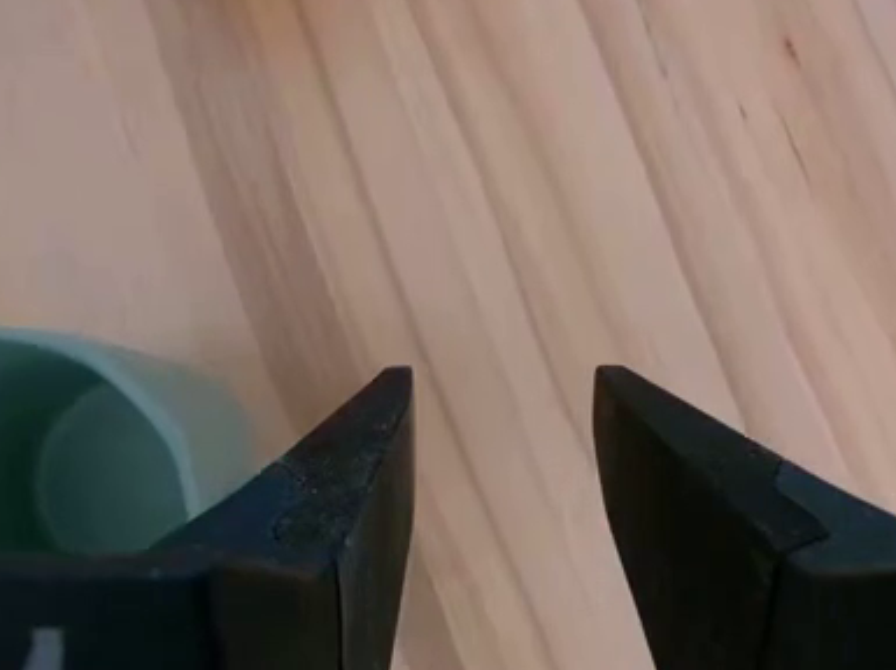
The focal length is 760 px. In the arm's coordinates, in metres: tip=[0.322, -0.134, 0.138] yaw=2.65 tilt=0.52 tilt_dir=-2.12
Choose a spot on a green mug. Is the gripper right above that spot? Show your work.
Green mug: pixel (15, 443)
Where the gripper would land: (458, 391)
Offset right in the picture ≈ -0.130 m
Offset up in the picture ≈ -0.015 m
Picture right, in the arm's axes = (cos(yaw), sin(yaw)) = (cos(2.65), sin(2.65)) = (-0.882, 0.472)
Picture up, in the arm's axes = (-sin(yaw), cos(yaw)) = (-0.472, -0.882)
Move = offset right × picture right + offset up × picture up = -0.130 × (-0.882, 0.472) + (-0.015) × (-0.472, -0.882) = (0.122, -0.048) m
Goal = tip + move = (0.322, -0.134) + (0.122, -0.048) = (0.444, -0.182) m
Distance to move = √(0.122² + (-0.048)²) = 0.131 m
Lined up (within 0.02 m)? 0.131 ≥ 0.02, so no
